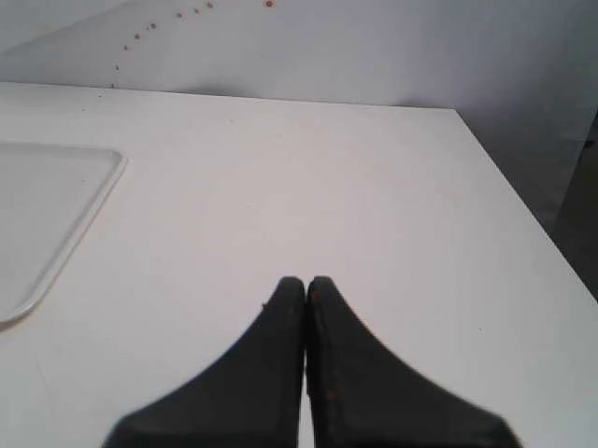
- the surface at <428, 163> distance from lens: 0.55 metres.
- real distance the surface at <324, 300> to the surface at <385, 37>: 0.60 metres.
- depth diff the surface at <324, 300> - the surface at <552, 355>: -0.23 metres.
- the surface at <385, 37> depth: 0.63 metres.
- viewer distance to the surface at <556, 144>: 0.71 metres.
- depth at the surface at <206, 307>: 0.35 metres.
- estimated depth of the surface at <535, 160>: 0.73 metres.
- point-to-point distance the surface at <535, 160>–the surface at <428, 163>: 0.28 metres.
